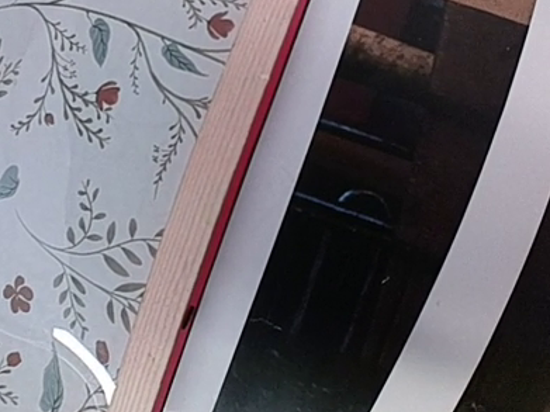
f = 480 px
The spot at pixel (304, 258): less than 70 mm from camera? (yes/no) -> No.
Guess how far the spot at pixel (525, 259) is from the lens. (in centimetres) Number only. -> 13.9
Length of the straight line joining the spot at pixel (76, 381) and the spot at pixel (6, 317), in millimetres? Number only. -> 45
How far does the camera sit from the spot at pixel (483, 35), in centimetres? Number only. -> 14.8
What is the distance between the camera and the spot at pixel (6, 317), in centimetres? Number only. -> 18.4
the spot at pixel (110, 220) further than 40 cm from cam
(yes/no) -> No.
